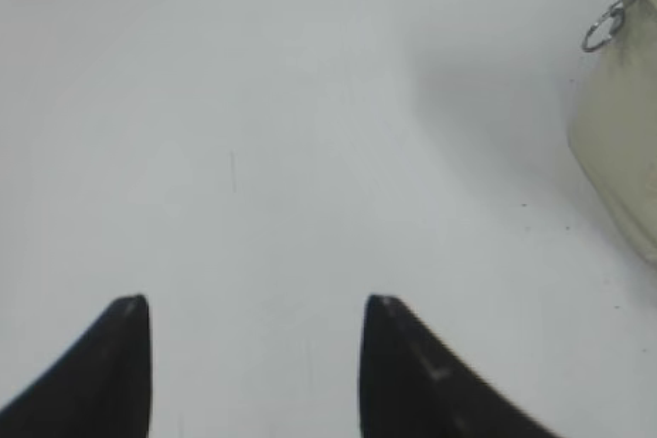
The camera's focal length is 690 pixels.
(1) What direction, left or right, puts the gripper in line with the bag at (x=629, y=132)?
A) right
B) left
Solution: A
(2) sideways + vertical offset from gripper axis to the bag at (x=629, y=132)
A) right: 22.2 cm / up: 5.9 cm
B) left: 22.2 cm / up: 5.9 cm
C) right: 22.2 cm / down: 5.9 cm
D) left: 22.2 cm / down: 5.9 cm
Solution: C
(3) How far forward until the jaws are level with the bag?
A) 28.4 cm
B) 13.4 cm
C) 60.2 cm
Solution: A
